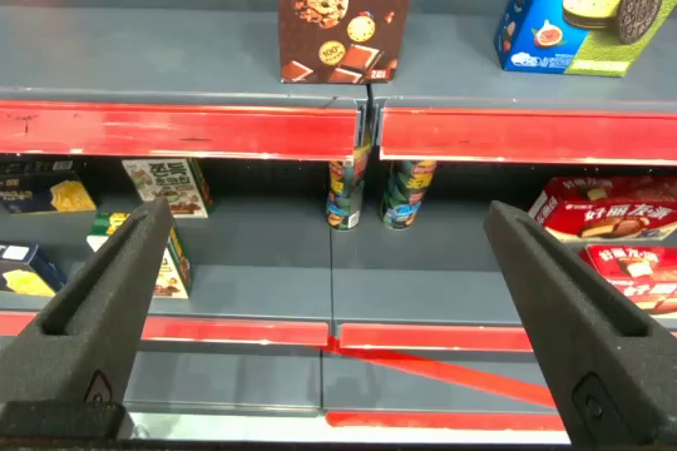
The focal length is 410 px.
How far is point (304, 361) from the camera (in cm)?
91.3
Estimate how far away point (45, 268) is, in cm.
61.9
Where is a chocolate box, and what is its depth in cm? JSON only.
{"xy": [341, 35], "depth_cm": 30.0}
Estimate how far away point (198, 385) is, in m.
0.894
